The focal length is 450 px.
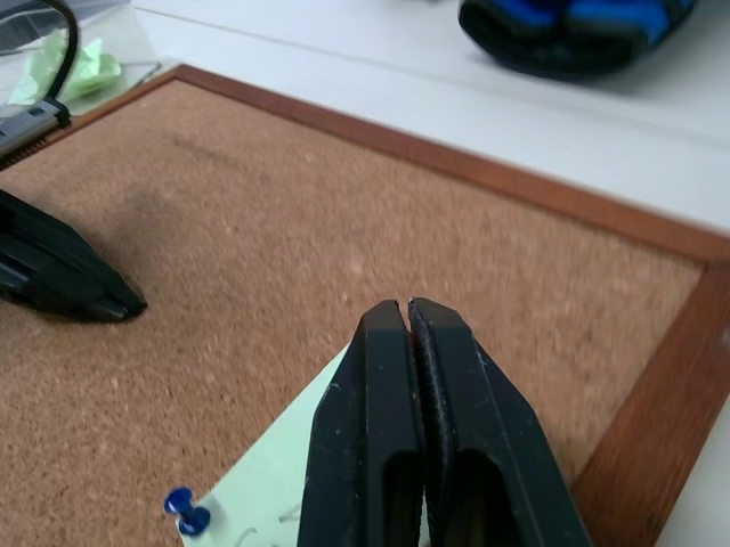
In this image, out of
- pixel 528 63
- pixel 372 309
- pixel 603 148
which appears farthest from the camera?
pixel 528 63

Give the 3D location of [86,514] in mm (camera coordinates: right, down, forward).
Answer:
(-75, 67, 123)

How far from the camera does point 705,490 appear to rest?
0.11 m

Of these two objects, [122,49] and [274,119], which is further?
[122,49]

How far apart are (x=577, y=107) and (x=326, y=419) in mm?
235

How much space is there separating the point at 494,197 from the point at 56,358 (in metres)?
0.18

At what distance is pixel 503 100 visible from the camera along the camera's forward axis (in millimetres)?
254

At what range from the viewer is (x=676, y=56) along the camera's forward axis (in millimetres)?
250

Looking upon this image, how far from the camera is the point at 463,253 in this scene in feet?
0.53

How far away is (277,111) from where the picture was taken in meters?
0.27

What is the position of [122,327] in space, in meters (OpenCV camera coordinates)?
(-0.090, 0.020, 0.169)

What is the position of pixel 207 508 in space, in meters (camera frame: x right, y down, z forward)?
(-0.040, 0.062, 0.117)

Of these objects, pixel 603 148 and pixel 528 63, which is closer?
pixel 603 148

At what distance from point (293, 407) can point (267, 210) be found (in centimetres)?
10.0

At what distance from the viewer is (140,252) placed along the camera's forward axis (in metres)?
0.20

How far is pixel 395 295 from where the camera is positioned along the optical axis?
15.5cm

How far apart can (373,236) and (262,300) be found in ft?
0.16

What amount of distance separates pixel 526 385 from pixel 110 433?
12.7cm

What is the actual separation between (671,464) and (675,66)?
23.6 centimetres

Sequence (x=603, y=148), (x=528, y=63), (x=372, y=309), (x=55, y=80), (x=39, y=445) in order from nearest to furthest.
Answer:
(x=372, y=309) → (x=39, y=445) → (x=603, y=148) → (x=55, y=80) → (x=528, y=63)

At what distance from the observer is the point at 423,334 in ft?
0.27

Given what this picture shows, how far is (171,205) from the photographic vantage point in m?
0.22

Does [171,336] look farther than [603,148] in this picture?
No
